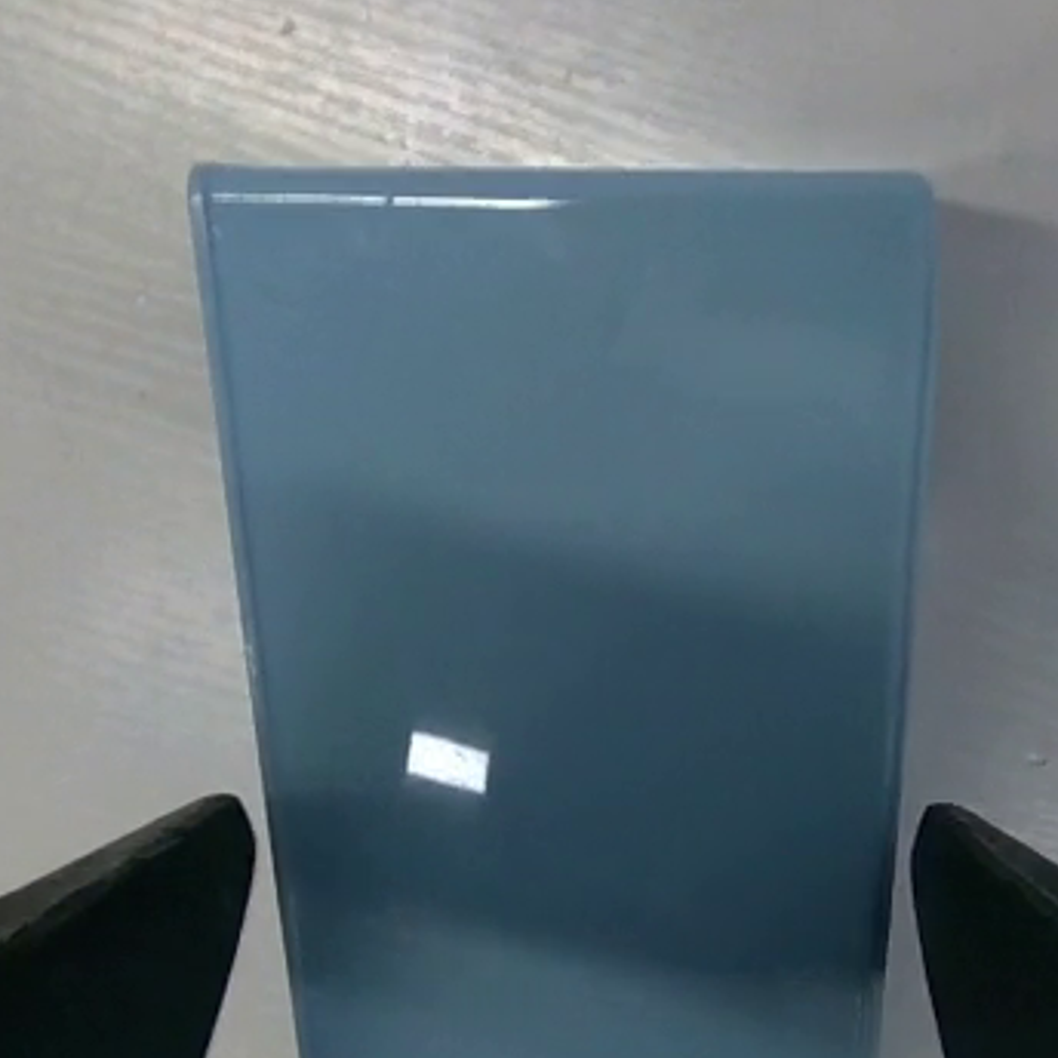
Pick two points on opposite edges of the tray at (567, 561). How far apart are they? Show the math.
Actual size ~ 7.2 cm
Opposite edges: (266, 792), (896, 799)
Size in pixels = sqrt((896 - 266)**2 + (799 - 792)**2) = 630 px
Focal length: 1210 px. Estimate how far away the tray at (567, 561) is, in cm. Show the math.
Depth = focal length * actual size / size in pixels = 1210 * 7.2 / 630 = 13.8 cm
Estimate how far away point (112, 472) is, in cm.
20.4
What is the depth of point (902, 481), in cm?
12.1
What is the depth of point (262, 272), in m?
0.120
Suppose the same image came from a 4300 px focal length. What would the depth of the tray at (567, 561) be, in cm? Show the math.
Depth = focal length * actual size / size in pixels = 4300 * 7.2 / 630 = 49.1 cm
